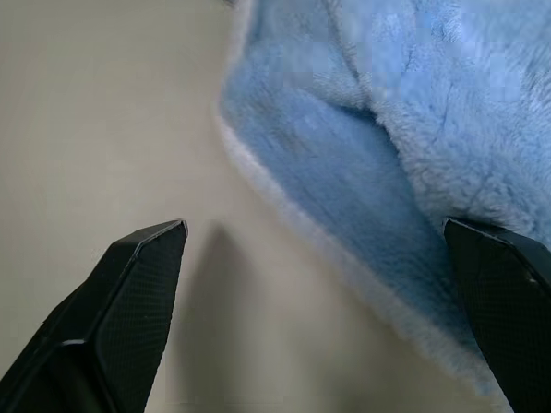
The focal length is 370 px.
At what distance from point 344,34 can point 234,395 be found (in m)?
0.104

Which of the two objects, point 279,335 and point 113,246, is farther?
point 279,335

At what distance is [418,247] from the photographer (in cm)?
9.5

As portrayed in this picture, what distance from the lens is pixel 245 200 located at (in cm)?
11.6

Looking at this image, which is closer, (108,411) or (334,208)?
(108,411)

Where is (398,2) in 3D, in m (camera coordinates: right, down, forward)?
(0.033, -0.055, 0.096)

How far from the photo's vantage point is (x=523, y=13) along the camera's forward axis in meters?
0.092

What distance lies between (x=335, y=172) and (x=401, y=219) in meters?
0.023

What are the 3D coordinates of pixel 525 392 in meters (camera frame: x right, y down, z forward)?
(0.045, 0.034, 0.065)

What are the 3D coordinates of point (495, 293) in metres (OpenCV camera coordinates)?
(0.045, 0.018, 0.073)

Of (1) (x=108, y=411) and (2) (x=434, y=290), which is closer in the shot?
(1) (x=108, y=411)

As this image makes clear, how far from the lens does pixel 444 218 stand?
88 mm

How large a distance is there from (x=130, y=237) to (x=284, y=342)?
5.0 cm

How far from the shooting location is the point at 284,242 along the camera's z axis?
0.109 m

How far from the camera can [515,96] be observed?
9.0 cm

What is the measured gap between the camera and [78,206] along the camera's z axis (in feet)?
0.403

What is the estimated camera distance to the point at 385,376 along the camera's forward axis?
9.2 cm

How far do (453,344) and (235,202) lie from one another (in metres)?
0.072

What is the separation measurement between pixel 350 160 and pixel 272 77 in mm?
37

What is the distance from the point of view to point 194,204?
119 millimetres

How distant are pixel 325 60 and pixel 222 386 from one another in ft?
0.321
